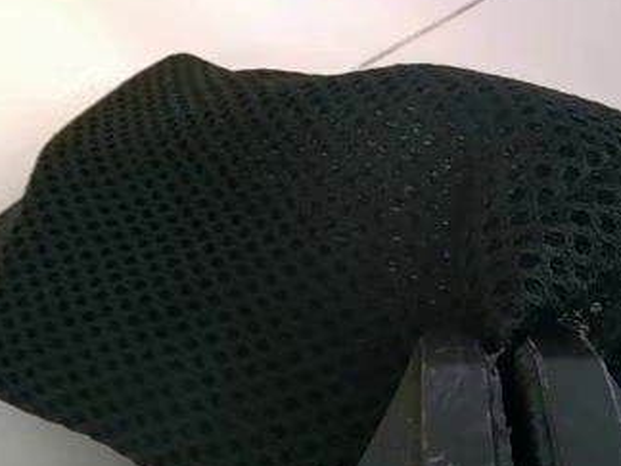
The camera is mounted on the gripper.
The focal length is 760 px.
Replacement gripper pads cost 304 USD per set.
Estimate how far from the lens the point at (409,121) is. Round it. Relative to the camera, the point at (409,121) sits at a depth of 13 centimeters.
Estimate the camera's range to the point at (597,160). Round it. In camera coordinates, the point at (597,160) has a depth of 10 centimeters.
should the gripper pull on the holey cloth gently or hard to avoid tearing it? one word Gently
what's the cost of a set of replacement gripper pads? 304 USD per set
Is the spot @ (303,240) nearer the camera than the point at (443,447), or is it the reverse? Between the point at (443,447) and the spot @ (303,240), the nearer to the camera turns out to be the point at (443,447).
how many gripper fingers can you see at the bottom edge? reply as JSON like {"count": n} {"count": 2}
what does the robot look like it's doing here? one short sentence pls The gripper seems to be grasping or handling a piece of dark mesh fabric.
